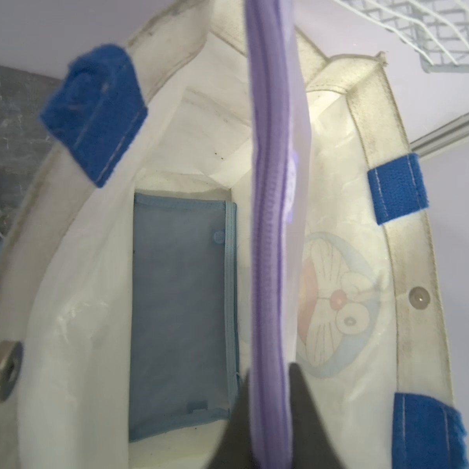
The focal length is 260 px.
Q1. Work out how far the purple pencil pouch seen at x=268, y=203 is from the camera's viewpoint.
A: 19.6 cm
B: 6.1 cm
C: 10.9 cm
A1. B: 6.1 cm

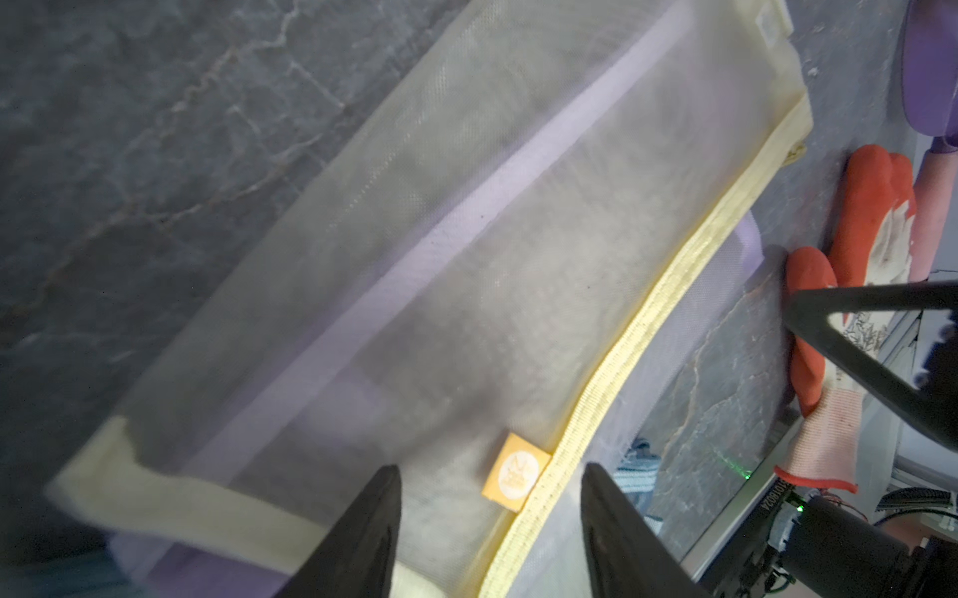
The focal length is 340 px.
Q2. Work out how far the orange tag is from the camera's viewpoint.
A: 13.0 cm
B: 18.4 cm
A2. A: 13.0 cm

